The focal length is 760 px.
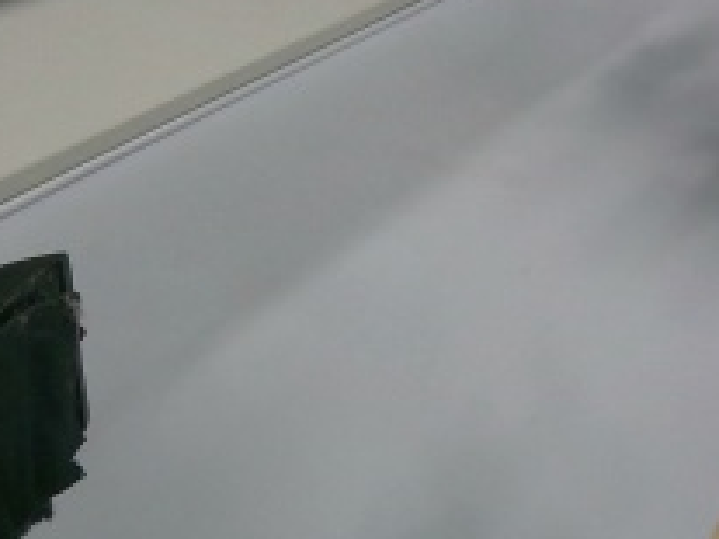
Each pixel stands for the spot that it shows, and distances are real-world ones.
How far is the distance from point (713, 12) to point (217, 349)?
36.9cm

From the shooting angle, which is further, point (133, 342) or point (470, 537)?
point (133, 342)

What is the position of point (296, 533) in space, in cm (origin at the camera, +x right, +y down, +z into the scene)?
(-1.6, 6.6, 18.9)

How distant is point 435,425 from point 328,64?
17.7cm

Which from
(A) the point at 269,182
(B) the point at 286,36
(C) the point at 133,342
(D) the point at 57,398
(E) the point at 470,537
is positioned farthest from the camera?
(B) the point at 286,36

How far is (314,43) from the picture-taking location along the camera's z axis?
32.1 cm

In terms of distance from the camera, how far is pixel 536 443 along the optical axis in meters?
0.219

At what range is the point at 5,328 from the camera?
70mm

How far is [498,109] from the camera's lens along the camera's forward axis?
32.8 centimetres

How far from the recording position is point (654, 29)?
405 millimetres

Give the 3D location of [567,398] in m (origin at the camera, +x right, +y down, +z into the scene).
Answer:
(0.064, 0.040, 0.232)

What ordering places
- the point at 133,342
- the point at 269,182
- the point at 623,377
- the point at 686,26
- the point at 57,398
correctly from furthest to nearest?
1. the point at 686,26
2. the point at 269,182
3. the point at 623,377
4. the point at 133,342
5. the point at 57,398

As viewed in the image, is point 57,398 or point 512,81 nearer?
point 57,398

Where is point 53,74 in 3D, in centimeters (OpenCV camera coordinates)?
(-10.8, -6.9, 26.8)

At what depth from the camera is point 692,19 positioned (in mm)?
422

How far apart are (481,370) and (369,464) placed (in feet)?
0.161

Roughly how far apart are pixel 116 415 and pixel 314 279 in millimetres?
75

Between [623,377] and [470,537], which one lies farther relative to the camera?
[623,377]

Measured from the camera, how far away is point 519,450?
0.216 meters

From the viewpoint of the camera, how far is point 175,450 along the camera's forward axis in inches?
7.81

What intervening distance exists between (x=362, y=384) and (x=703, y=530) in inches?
4.11

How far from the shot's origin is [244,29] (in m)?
0.309

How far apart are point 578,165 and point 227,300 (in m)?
0.162
